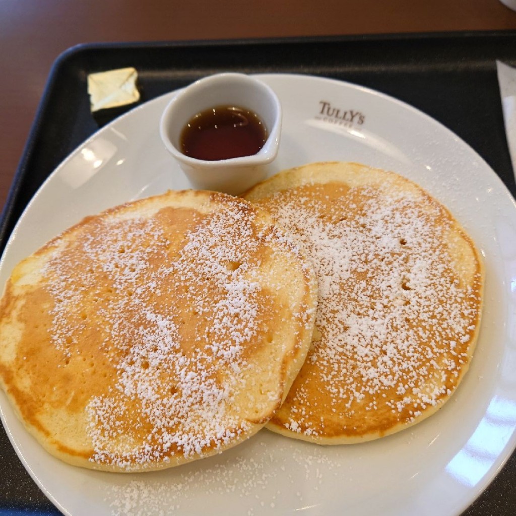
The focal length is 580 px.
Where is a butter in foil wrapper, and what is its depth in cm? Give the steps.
Position in the image: (112, 92)
Edge pixels: (92, 113), (135, 69)
Size in pixels = √((135 − 92)² + (113 − 69)²) = 62 px
True size ≈ 3.3 cm
Distance = focal length × true size / size in pixels = 580 × 3.3 / 62 = 30.9 cm
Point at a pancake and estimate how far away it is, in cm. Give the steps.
Position in the image: (374, 301)
Edge pixels: (366, 167), (385, 435)
Size in pixels = √((385 − 366)² + (435 − 167)²) = 269 px
True size ≈ 10.8 cm
Distance = focal length × true size / size in pixels = 580 × 10.8 / 269 = 23.3 cm
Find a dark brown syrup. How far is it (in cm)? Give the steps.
Position in the image: (222, 133)
Edge pixels: (180, 138), (265, 129)
Size in pixels = √((265 − 180)² + (138 − 129)²) = 85 px
True size ≈ 3.9 cm
Distance = focal length × true size / size in pixels = 580 × 3.9 / 85 = 26.6 cm
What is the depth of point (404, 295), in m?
0.233
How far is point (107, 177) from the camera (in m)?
0.282
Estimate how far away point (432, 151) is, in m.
0.269
